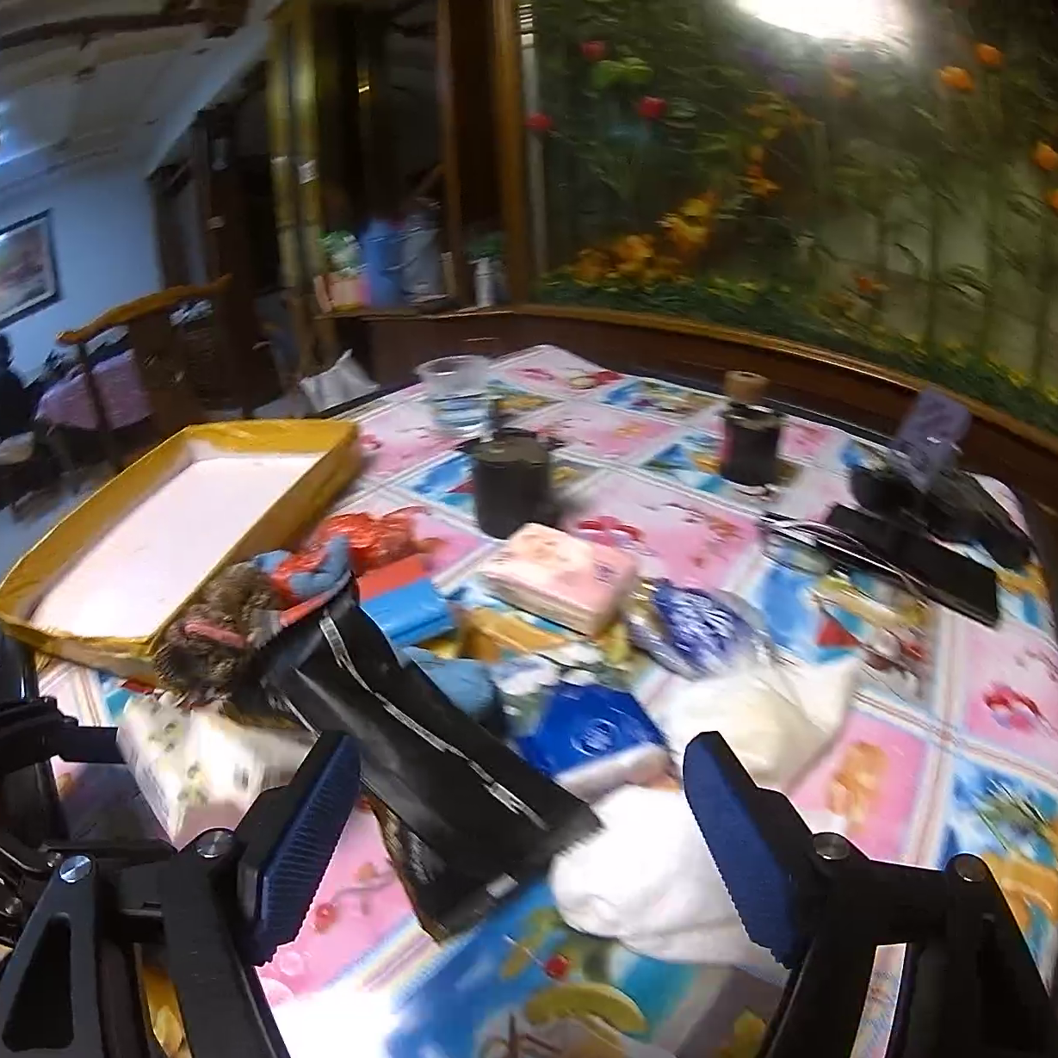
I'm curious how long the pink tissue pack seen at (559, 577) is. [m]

0.077 m

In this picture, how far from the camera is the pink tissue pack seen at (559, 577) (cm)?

29.0 cm

